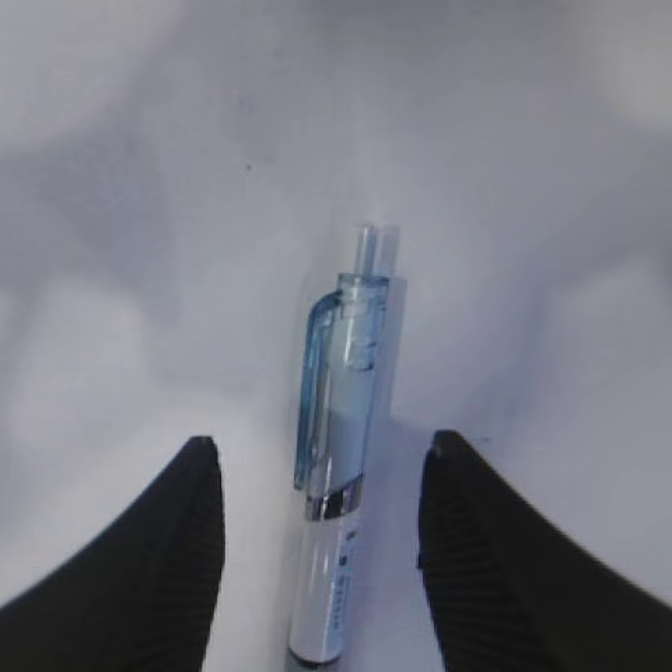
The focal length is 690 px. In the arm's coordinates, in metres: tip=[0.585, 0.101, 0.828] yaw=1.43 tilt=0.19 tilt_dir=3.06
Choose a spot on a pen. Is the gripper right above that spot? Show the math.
Pen: at (339, 478)
Where the gripper would land: (315, 404)
Gap right in the image ≈ 0.005 m
Gap up in the image ≈ -0.015 m
Image right, in the arm's axes = (cos(yaw), sin(yaw)) = (cos(1.43), sin(1.43)) = (0.140, 0.990)
Image up, in the arm's axes = (-sin(yaw), cos(yaw)) = (-0.990, 0.140)
Move = gap right × image right + gap up × image up = 0.005 × (0.140, 0.990) + (-0.015) × (-0.990, 0.140) = (0.016, 0.003) m
New position = tip + move = (0.585, 0.101) + (0.016, 0.003) = (0.601, 0.104) m
Length of the move = √(0.016² + 0.003²) = 0.016 m
Lined up (within 0.02 m)? 0.016 < 0.02, so yes
